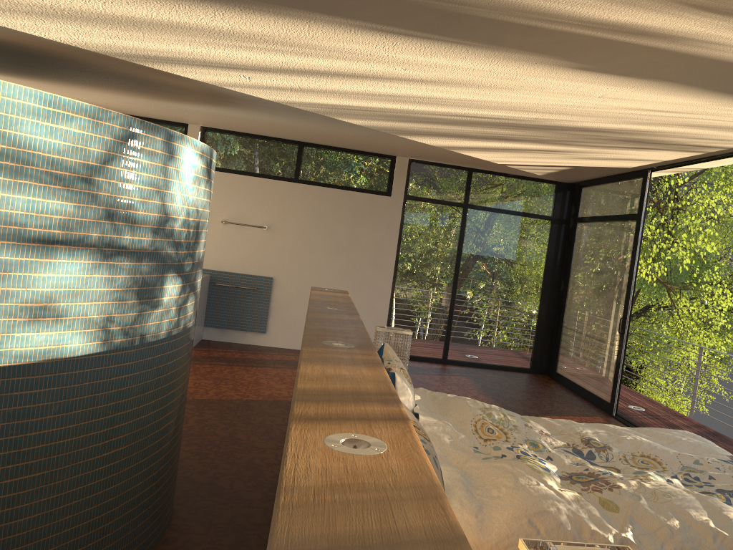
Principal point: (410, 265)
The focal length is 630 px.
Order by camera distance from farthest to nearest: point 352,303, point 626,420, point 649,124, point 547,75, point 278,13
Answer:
point 626,420 > point 352,303 > point 649,124 > point 547,75 > point 278,13

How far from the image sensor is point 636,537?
206 cm

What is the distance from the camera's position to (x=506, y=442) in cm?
274

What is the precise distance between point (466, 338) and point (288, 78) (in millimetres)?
6048

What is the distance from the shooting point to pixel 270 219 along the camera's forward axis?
24.6 ft

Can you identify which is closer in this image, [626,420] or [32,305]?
[32,305]

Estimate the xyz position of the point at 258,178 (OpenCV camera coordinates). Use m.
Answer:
(-1.80, -1.02, 7.45)

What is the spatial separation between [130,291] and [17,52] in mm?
962

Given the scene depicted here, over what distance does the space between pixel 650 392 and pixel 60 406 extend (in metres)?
19.5

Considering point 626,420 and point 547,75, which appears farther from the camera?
point 626,420

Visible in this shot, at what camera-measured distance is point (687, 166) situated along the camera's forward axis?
6227mm

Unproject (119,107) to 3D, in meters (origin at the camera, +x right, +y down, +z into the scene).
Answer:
(-2.64, -1.43, 5.75)

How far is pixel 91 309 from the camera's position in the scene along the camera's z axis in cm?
210

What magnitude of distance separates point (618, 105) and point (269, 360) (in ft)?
16.1

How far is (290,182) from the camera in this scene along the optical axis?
7506 mm

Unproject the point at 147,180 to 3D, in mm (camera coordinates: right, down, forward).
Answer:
(-936, -302, 2254)

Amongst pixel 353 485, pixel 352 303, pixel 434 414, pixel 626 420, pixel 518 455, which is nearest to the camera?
pixel 353 485

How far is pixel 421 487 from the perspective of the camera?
3.92 feet

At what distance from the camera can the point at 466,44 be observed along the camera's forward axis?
1924 millimetres

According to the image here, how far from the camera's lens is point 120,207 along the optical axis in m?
2.15

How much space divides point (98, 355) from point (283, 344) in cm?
550

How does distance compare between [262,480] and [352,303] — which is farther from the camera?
[352,303]

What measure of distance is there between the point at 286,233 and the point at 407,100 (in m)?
5.02
